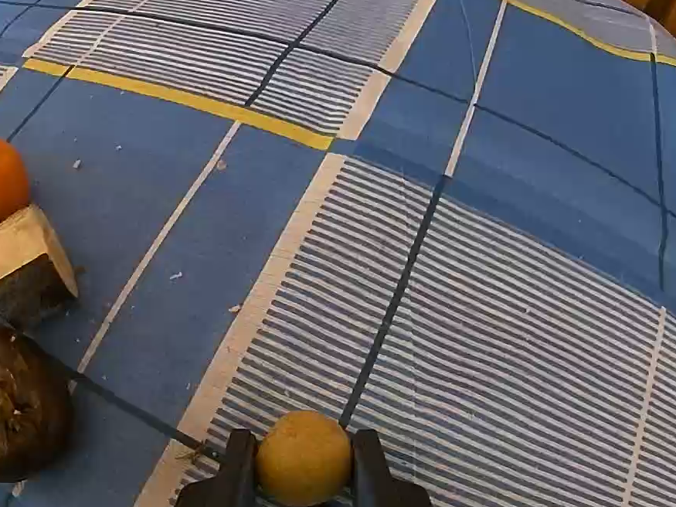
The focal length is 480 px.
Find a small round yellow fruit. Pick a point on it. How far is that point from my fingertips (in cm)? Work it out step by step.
Where the fingertips would meet: at (306, 448), depth ≈ 12.9 cm
Small round yellow fruit: at (305, 452), depth ≈ 10.8 cm
Forward = object depth - fingertip depth = 10.8 - 12.9 = -2.1 cm
Right of the fingertips ≈ 0.0 cm
Down from the fingertips ≈ -0.5 cm
Total distance = √(forward² + right² + down²) = √((-2.1)² + 0.0² + (-0.5)²) = 2.2 cm
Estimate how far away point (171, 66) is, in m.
0.178
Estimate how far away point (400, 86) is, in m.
0.172
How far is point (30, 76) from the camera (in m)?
0.181
